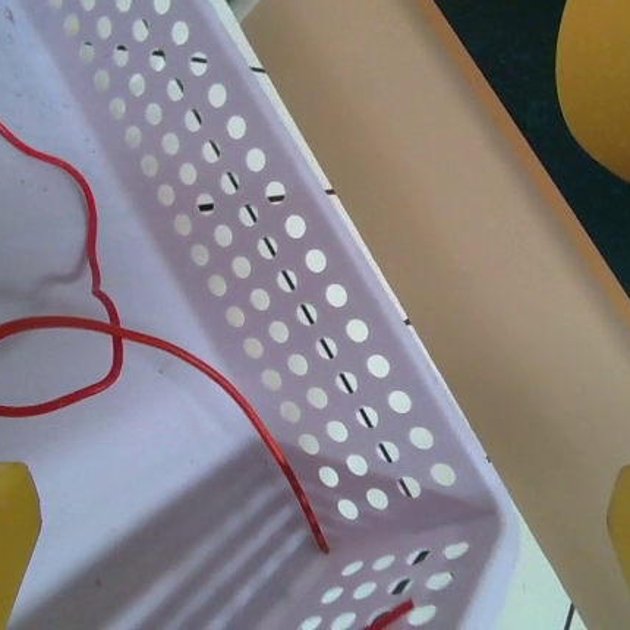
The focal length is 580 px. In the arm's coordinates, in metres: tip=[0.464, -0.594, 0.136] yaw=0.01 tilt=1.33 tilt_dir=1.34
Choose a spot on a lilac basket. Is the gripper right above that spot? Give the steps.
Lilac basket: at (289, 293)
Going straight down, the gripper lands at: (26, 621)
Offset right in the image ≈ 0.041 m
Offset up in the image ≈ 0.110 m
Image right, in the arm's axes = (cos(yaw), sin(yaw)) = (cos(0.01), sin(0.01)) = (1.000, 0.010)
Image up, in the arm's axes = (-sin(yaw), cos(yaw)) = (-0.010, 1.000)
Move = offset right × image right + offset up × image up = 0.041 × (1.000, 0.010) + 0.110 × (-0.010, 1.000) = (0.040, 0.110) m
Goal = tip + move = (0.464, -0.594) + (0.040, 0.110) = (0.504, -0.484) m
Distance to move = √(0.040² + 0.110²) = 0.117 m
Lined up (within 0.02 m)? 0.117 ≥ 0.02, so no
